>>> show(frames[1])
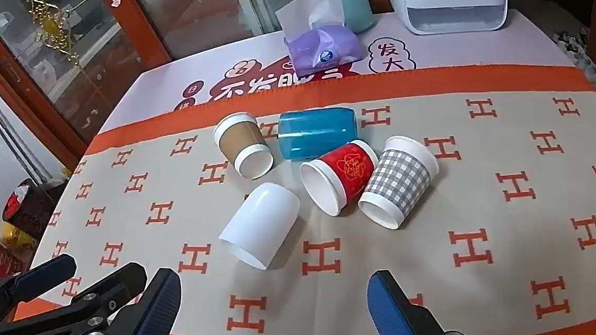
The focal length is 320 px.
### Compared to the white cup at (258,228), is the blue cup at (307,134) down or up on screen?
up

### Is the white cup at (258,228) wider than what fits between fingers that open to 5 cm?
yes

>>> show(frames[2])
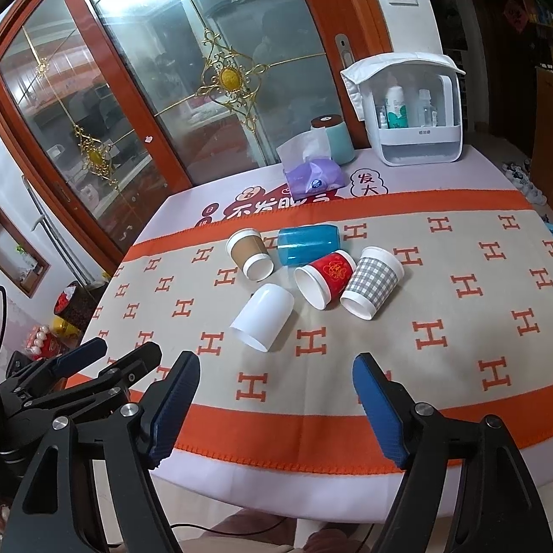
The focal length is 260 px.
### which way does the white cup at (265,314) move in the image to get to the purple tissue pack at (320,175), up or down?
up

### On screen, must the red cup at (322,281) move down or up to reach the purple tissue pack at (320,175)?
up

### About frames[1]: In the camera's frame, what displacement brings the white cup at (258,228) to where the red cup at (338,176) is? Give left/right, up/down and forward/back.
right by 9.3 cm / up by 6.0 cm / back by 0.7 cm

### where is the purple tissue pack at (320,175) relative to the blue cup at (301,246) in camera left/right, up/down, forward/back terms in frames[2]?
right by 6.5 cm / up by 20.9 cm / forward by 14.0 cm

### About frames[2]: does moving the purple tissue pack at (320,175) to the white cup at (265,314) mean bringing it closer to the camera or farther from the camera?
closer

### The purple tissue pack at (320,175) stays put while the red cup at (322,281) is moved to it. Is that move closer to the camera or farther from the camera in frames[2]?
farther

